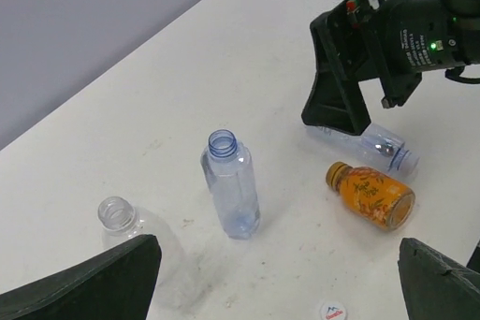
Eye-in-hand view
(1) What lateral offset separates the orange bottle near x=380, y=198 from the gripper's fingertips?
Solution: 11.4 centimetres right.
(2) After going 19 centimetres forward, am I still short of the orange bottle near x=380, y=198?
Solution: yes
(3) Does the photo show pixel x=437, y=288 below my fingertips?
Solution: Yes.
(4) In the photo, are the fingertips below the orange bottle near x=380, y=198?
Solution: Yes.
